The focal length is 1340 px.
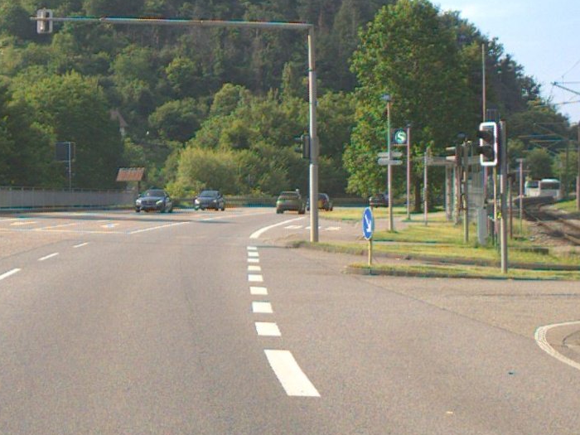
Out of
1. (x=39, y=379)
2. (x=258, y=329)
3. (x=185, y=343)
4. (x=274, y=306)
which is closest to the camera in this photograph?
(x=39, y=379)

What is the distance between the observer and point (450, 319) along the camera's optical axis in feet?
58.3

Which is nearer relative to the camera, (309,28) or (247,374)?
(247,374)

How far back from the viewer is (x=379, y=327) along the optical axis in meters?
16.3

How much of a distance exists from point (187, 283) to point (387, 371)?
10428 mm

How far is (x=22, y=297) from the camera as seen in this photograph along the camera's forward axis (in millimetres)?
18634

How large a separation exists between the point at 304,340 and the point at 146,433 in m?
6.31

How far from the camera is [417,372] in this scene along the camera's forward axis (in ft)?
40.0

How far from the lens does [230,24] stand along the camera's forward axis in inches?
1503

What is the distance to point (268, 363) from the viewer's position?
12262 millimetres

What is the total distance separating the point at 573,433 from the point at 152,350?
472cm

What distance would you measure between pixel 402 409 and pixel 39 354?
3.93m

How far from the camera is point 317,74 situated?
1518 inches

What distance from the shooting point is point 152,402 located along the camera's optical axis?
964 cm

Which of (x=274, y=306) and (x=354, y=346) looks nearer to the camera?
(x=354, y=346)

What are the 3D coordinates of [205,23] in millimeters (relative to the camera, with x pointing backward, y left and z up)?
(-37961, 2394, 5247)

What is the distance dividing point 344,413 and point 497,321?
853cm

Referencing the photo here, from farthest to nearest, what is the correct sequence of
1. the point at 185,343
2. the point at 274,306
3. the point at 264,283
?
1. the point at 264,283
2. the point at 274,306
3. the point at 185,343

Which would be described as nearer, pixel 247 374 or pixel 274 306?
pixel 247 374

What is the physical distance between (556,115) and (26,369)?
63256 millimetres

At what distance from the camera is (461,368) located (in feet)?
41.5

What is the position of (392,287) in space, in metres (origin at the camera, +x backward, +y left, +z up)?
(-23.84, -1.76, -1.15)

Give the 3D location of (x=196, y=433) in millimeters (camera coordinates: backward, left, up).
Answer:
(-8496, 591, -1303)
